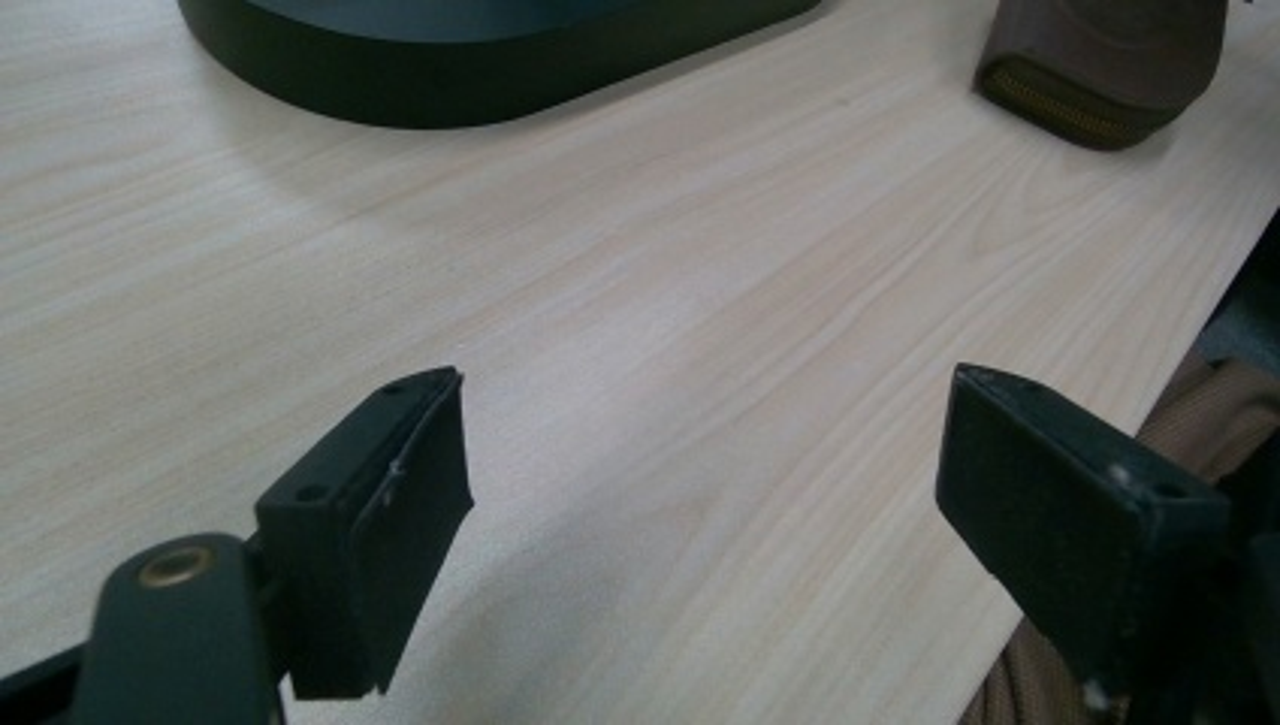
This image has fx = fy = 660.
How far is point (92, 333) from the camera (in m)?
0.148
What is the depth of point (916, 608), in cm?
15.1
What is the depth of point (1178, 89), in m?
0.265
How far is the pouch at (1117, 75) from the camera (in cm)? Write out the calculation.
True size ≈ 10.1 cm
Opposite edges: (976, 75), (1215, 75)
Size in the image = 1215 - 976 = 239 px
Distance from the camera = focal length · true size / size in the image = 660 · 10.1 / 239 = 27.9 cm
